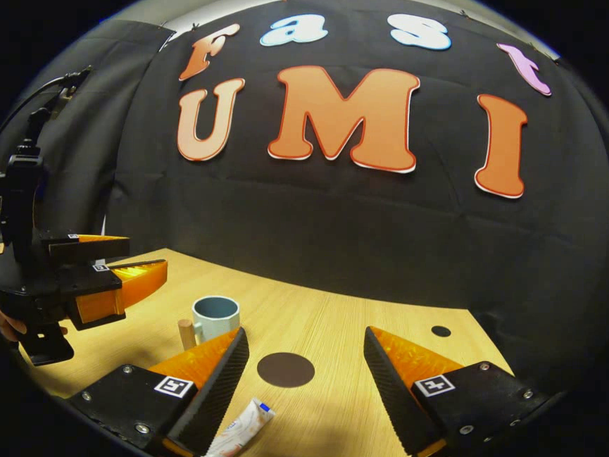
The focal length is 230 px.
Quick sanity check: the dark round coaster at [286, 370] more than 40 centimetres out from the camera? no
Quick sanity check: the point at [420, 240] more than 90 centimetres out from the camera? no
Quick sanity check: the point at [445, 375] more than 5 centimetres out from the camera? yes
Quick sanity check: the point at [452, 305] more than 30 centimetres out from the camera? yes
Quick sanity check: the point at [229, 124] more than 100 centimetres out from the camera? no
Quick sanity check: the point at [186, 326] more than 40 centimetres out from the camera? no
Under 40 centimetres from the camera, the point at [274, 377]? yes
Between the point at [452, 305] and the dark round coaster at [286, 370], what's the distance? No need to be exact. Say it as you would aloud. forty-seven centimetres
